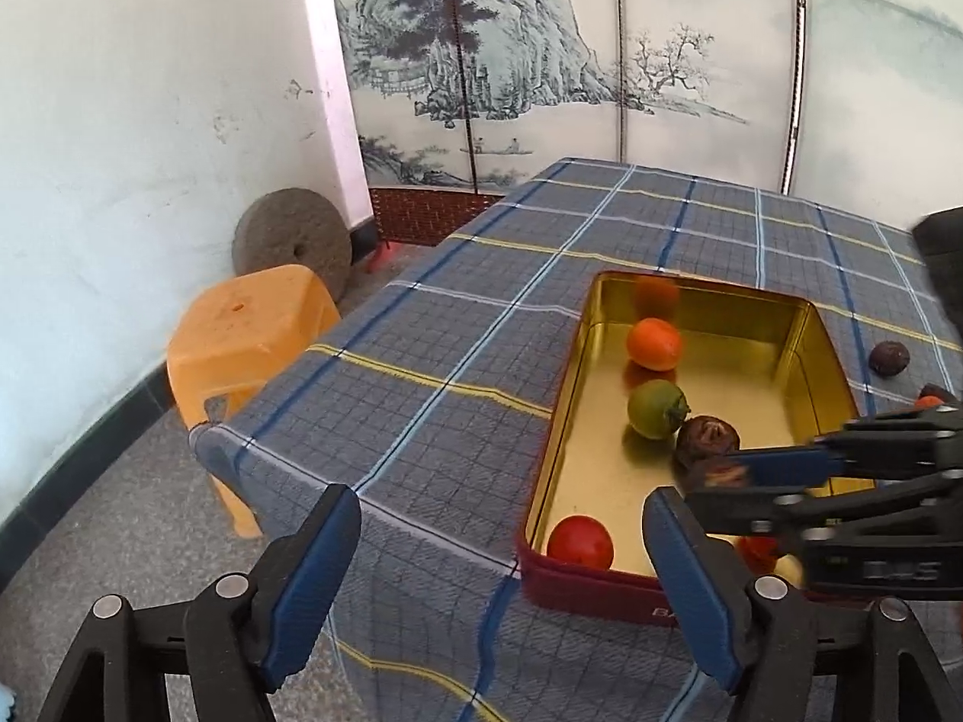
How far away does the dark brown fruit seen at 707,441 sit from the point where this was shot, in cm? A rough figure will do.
~24 cm

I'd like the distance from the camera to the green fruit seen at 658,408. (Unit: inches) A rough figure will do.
~10 in

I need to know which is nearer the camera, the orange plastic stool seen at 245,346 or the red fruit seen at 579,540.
The red fruit

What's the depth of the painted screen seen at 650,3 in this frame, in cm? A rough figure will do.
~85 cm

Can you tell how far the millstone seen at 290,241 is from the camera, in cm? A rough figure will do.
~145 cm

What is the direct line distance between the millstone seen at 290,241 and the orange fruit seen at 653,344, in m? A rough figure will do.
~1.46 m

